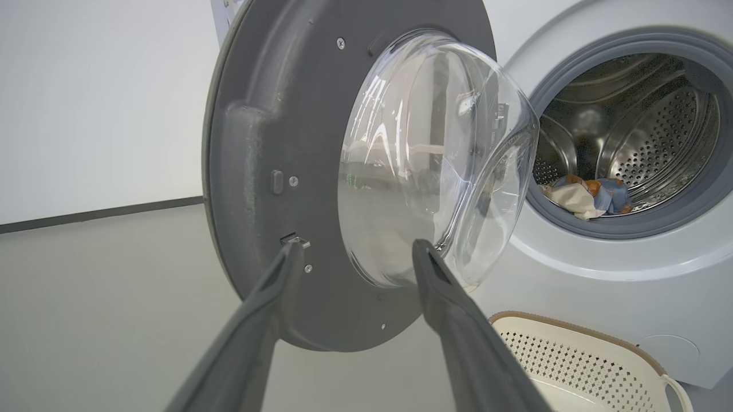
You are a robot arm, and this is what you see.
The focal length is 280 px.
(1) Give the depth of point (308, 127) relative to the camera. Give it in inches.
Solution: Approx. 7.0 inches
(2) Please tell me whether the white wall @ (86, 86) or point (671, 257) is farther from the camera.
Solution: The white wall @ (86, 86)
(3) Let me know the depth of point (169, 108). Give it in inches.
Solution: Approx. 45.2 inches
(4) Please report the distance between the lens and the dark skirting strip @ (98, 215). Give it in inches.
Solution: Approx. 47.2 inches
